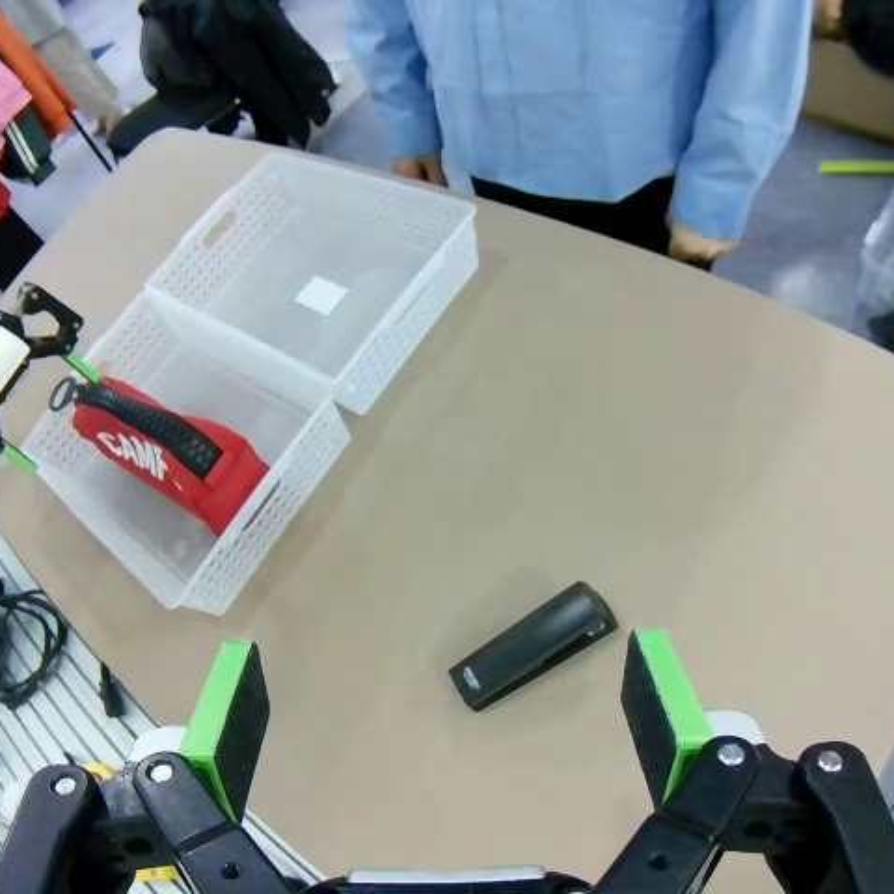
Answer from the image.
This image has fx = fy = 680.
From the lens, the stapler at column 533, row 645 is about 42.5 centimeters away.
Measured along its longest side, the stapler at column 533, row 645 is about 11.6 centimeters.
